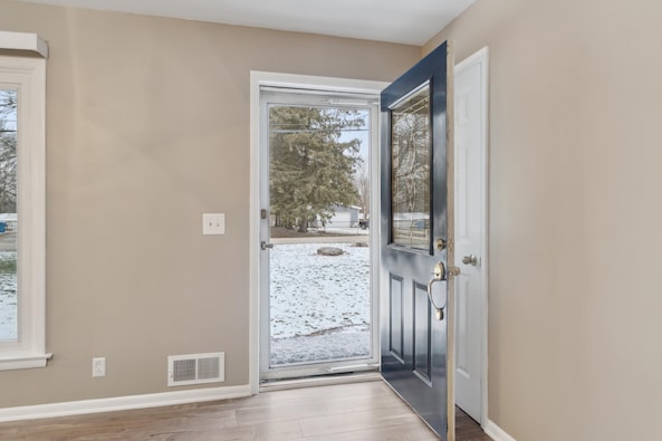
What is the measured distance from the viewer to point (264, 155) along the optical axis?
2885mm

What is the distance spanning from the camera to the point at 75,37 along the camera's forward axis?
7.77ft

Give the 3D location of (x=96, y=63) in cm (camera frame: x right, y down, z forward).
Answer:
(-148, -99, 240)

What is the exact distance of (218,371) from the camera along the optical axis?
2632 mm

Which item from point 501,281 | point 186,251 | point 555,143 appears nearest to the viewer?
point 555,143

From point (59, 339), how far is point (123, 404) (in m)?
0.57

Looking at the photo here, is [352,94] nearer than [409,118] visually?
No

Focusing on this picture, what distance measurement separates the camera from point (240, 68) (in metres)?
2.64

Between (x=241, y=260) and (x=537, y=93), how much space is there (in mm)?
2002

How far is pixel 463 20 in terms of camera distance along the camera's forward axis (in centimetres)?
245

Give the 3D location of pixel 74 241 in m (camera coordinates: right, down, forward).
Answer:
(-1.61, 0.13, 2.40)

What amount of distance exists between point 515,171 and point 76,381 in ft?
9.39

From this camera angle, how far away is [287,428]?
2.27 meters

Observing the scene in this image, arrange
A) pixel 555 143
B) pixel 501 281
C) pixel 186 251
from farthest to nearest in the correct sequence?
1. pixel 186 251
2. pixel 501 281
3. pixel 555 143

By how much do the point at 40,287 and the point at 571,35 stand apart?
3.13 metres

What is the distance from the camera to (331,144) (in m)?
3.05

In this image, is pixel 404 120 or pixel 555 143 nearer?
pixel 555 143

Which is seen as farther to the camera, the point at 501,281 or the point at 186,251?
the point at 186,251

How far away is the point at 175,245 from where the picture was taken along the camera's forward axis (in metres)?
2.56

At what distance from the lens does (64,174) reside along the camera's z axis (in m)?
2.38

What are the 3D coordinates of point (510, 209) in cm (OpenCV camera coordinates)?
(95, -6, 207)

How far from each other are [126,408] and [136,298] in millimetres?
688

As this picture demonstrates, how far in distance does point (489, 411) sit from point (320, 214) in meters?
1.70
